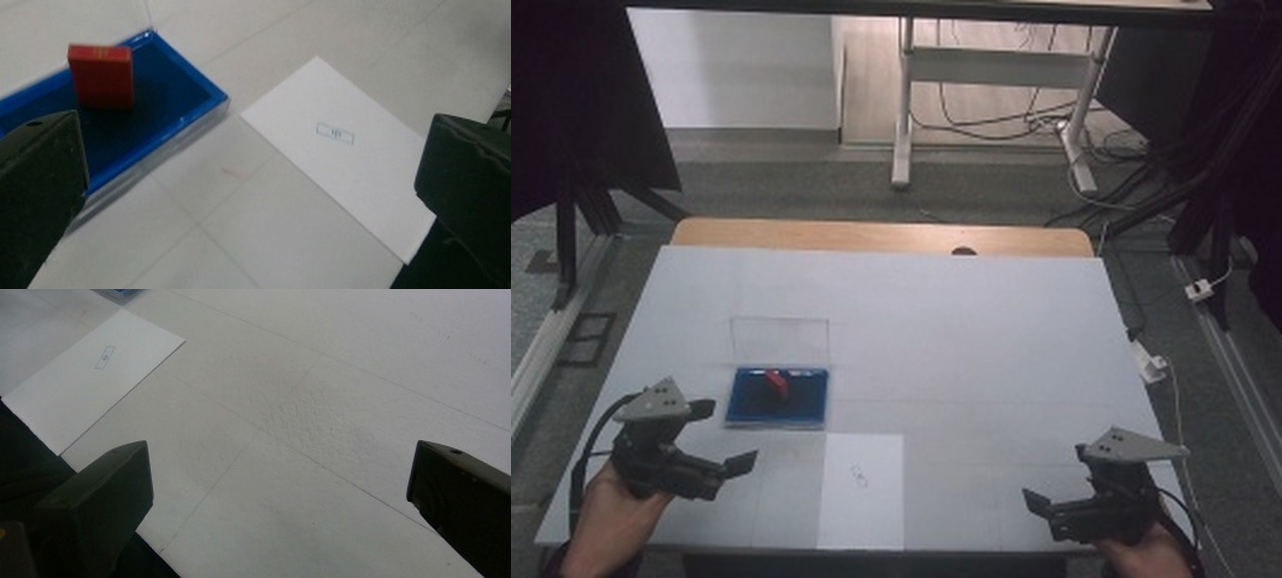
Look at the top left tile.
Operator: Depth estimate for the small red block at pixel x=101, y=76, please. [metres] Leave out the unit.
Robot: 0.182
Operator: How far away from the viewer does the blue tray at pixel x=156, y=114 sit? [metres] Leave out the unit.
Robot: 0.213
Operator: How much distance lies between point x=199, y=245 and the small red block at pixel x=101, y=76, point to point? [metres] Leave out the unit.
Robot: 0.110
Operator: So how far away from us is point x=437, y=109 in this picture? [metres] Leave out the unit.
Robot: 0.311
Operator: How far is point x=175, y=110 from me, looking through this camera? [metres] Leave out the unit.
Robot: 0.219
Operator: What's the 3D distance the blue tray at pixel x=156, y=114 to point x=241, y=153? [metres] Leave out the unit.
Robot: 0.062
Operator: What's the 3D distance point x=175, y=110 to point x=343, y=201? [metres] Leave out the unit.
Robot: 0.129
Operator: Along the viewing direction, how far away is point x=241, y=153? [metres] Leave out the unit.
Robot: 0.230
